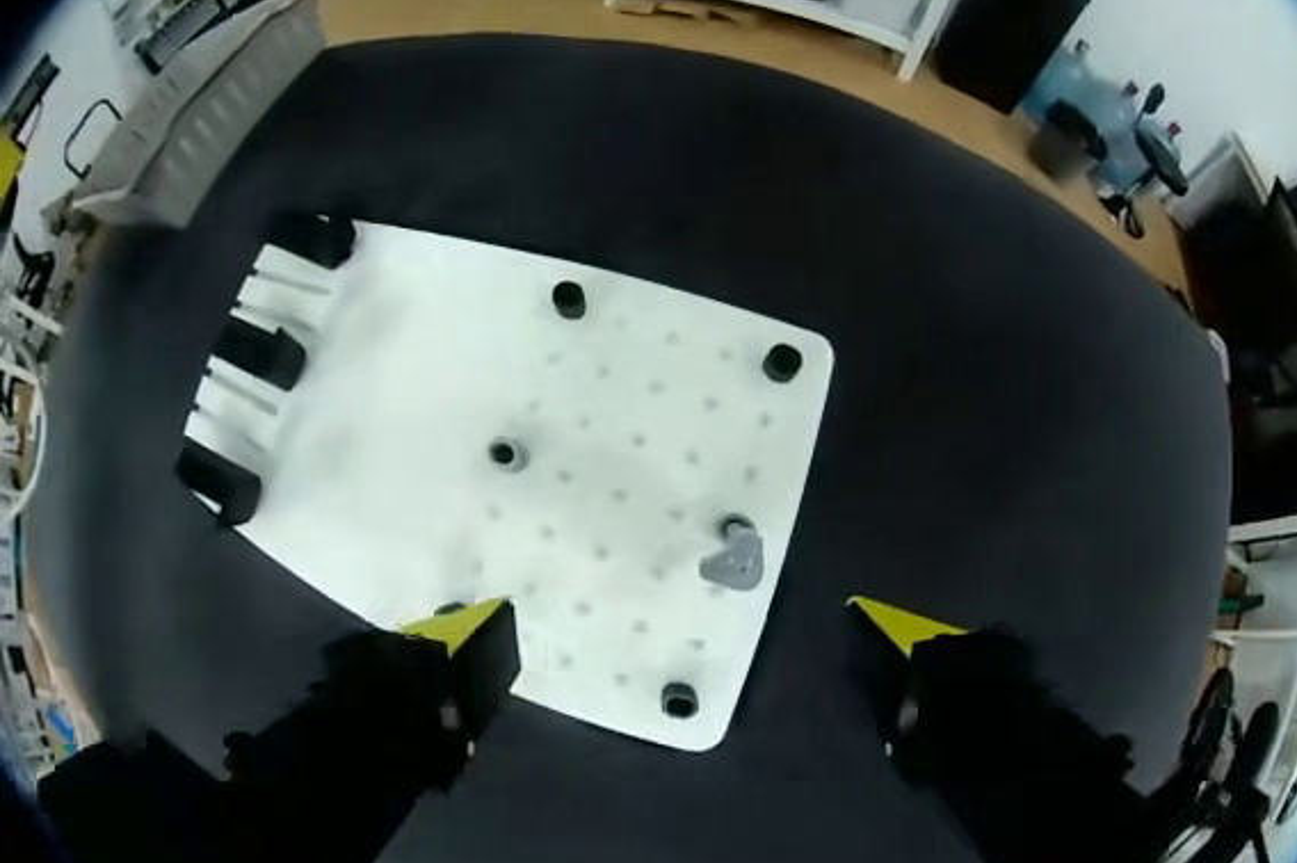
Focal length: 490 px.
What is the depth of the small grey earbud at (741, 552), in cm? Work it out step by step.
Real span ≈ 1.8 cm
Opposite edges: (721, 585), (755, 530)
Span in the image = sqrt((755 - 721)^2 + (585 - 530)^2) = 65 px
Distance = focal length * real span / span in the image = 490 * 1.8 / 65 = 13.6 cm
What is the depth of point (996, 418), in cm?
18.7
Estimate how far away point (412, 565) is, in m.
0.149
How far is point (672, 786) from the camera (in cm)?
14.5
